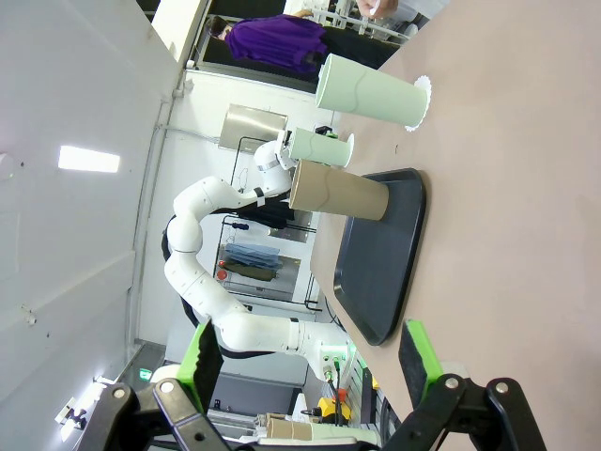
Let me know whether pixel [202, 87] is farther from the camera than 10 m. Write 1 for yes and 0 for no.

0

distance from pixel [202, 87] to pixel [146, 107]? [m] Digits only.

1.04

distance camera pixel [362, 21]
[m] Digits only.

2.65

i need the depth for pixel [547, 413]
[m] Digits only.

0.17

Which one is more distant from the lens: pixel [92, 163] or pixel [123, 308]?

pixel [123, 308]

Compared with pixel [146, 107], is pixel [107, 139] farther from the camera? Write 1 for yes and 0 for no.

0

